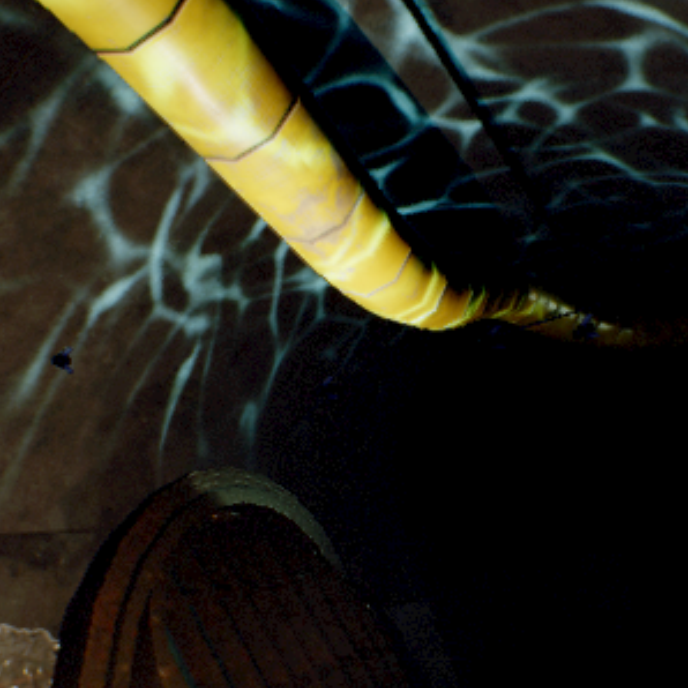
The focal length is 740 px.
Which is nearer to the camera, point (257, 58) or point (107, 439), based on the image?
point (257, 58)

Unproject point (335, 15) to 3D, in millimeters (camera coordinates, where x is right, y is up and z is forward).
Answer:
(-14, 1207, 2924)

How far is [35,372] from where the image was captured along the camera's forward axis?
374cm

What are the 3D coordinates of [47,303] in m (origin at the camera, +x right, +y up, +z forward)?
(-1.37, 0.17, 3.65)

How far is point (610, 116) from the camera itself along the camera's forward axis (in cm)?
375

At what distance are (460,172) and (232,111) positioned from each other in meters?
2.05

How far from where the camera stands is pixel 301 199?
9.05 feet

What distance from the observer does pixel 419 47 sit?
316 cm

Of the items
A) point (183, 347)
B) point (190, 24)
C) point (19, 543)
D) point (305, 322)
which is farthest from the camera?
point (305, 322)

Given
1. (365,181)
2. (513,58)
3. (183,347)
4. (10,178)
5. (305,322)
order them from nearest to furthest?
(365,181) → (10,178) → (513,58) → (183,347) → (305,322)

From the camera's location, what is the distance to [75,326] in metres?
3.83

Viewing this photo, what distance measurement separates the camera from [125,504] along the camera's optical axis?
14.3 feet

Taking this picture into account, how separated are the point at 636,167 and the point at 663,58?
4.01 feet

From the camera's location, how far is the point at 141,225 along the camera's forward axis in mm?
3788

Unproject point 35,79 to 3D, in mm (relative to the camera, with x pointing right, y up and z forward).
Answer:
(-1122, 955, 2980)

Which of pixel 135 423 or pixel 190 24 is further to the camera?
pixel 135 423

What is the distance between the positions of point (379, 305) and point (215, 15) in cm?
153

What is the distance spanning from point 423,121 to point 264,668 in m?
3.39

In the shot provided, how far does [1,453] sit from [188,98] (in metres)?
2.16

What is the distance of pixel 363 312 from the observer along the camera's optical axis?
18.8ft

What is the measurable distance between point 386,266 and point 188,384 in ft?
6.33

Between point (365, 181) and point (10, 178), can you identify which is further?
point (10, 178)

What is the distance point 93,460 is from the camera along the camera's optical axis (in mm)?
4147
